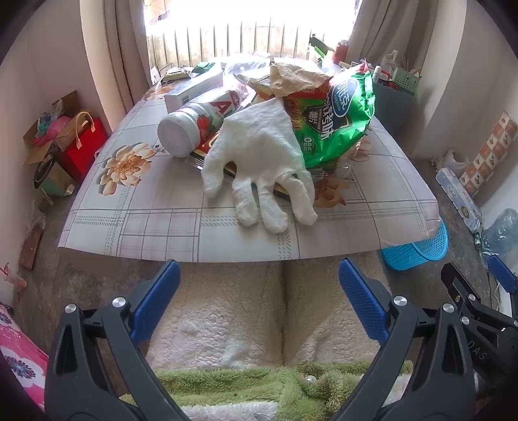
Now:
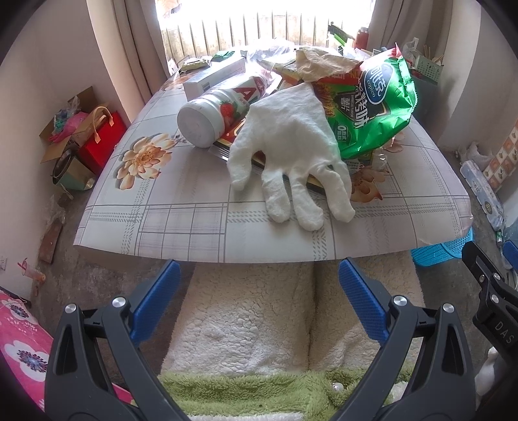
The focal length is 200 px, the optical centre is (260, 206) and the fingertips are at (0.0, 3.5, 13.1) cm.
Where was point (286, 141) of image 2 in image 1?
[255, 153]
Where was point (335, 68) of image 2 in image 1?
[306, 83]
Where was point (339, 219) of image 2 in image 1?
[302, 223]
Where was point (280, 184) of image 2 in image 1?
[248, 191]
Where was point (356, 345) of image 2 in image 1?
[326, 340]
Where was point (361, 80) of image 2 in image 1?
[329, 94]
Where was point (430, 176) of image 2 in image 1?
[395, 182]
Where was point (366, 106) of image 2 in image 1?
[332, 119]
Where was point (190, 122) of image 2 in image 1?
[169, 134]
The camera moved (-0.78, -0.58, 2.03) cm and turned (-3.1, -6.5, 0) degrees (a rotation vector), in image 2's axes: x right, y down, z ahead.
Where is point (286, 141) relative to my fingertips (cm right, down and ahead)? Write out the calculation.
Same point in image 1: (255, 153)
Lens distortion: small
With the camera's turn undone = (255, 153) rotated by (3.1, 6.5, 0) degrees = (278, 141)
Parallax in x = 278 - 286 = -8 px, too small to triangulate
Estimated depth ~ 20.7 cm
Right of the camera ~ 2.8 cm
Down from the camera ~ -7.0 cm
From the fingertips = (right, down, depth) - fingertips = (2.8, -7.0, 20.7) - (0.0, 3.5, 13.1) = (2.8, -10.5, 7.6) cm
Between the fingers? no
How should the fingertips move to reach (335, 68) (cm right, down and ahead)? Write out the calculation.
Same point in image 1: (306, 83)
Lens distortion: too large to triangulate
Estimated depth ~ 20.7 cm
Right of the camera ~ 10.1 cm
Down from the camera ~ -18.5 cm
From the fingertips = (right, down, depth) - fingertips = (10.1, -18.5, 20.7) - (0.0, 3.5, 13.1) = (10.1, -22.0, 7.6) cm
Between the fingers? no
